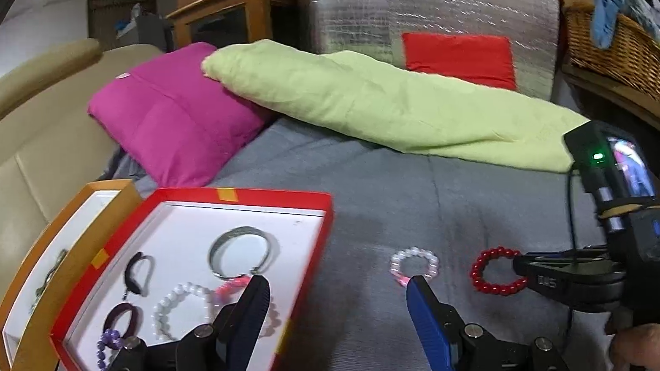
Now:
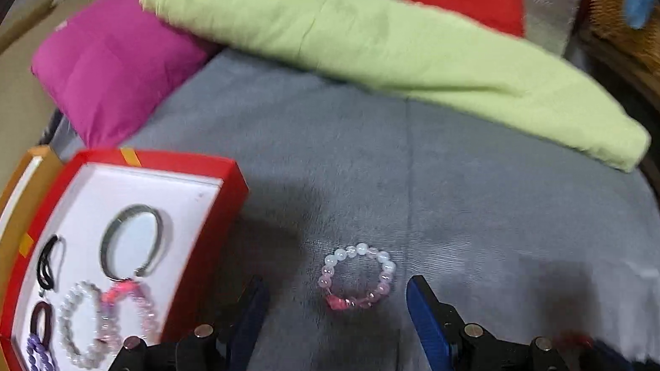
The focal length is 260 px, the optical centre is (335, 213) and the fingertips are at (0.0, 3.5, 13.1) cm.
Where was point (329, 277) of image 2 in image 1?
[397, 267]
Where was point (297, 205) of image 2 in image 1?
[365, 229]
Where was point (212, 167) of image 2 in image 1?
[310, 201]
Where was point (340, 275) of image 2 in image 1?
[403, 267]
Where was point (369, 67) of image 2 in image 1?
[398, 134]
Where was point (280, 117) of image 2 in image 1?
[339, 173]
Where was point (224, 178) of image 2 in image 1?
[324, 208]
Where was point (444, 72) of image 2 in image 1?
[454, 131]
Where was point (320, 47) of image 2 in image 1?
[361, 119]
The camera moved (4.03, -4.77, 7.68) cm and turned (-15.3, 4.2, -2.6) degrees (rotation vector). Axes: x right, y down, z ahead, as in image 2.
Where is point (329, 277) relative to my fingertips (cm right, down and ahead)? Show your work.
Match in image 1: (397, 267)
Lens distortion: small
With the camera's turn undone = (397, 267) rotated by (15.3, -4.2, 2.6) degrees = (375, 199)
Disparity in y = 199 − 277 = -78 px
Pixels from centre = 199 − 213 = -14 px
Depth = (focal length × move down − pixels from centre × move ahead) ÷ disparity = (260 × (-4.77) − (-14) × 7.68) ÷ (-78) = (-1240.2 − (-107.52)) ÷ (-78) = -1132.68 ÷ (-78) = 14.5 cm
Right of the camera = (x − centre x) × depth ÷ focal length = (329 − 335) × 14.5 ÷ 260 = -0.3 cm
Down from the camera = (y − centre y) × depth ÷ focal length = (277 − 213) × 14.5 ÷ 260 = 3.6 cm
From the fingertips = (right, down, depth) − fingertips = (-0.3, 3.6, 14.5) − (0.0, 3.5, 13.1) = (-0.3, 0.1, 1.4) cm
Between the fingers? maybe
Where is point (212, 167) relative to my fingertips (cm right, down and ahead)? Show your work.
Match in image 1: (310, 201)
Lens distortion: too large to triangulate
Estimated depth ≈ 15.5 cm
Right of the camera ≈ -8.1 cm
Down from the camera ≈ -3.1 cm
From the fingertips = (right, down, depth) − fingertips = (-8.1, -3.1, 15.5) − (0.0, 3.5, 13.1) = (-8.1, -6.6, 2.4) cm
Between the fingers? no
